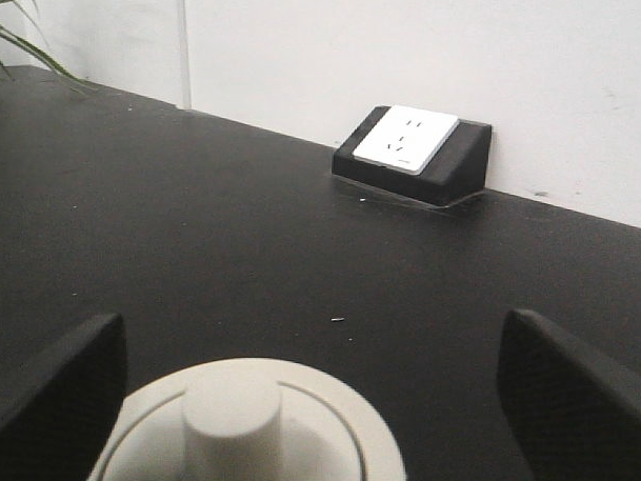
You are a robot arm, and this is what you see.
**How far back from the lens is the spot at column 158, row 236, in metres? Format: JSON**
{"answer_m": 0.429}

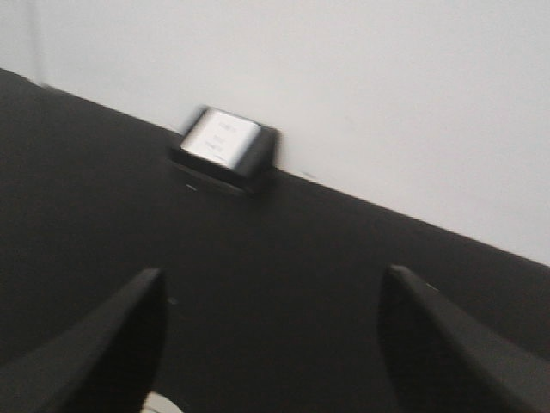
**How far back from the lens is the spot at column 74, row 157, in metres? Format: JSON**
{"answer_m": 0.633}

